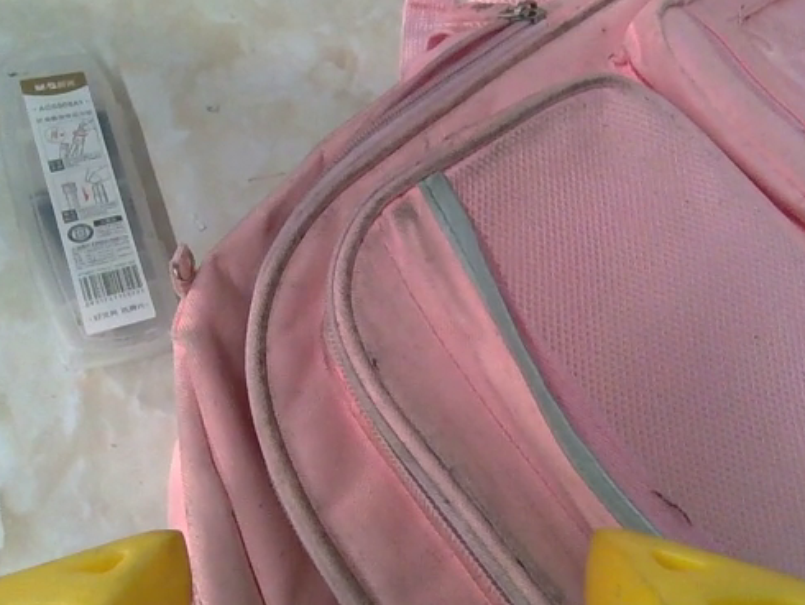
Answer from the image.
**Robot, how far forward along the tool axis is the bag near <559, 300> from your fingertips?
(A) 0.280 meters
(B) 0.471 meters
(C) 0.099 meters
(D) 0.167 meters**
C

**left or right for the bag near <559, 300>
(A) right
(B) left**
A

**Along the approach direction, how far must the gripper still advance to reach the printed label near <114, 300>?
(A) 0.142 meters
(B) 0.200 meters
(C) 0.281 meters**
A

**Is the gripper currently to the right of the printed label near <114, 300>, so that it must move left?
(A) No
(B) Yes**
B

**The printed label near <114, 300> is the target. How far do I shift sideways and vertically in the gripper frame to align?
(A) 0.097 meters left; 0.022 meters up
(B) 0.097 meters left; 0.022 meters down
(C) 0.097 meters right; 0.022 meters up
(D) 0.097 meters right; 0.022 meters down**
B

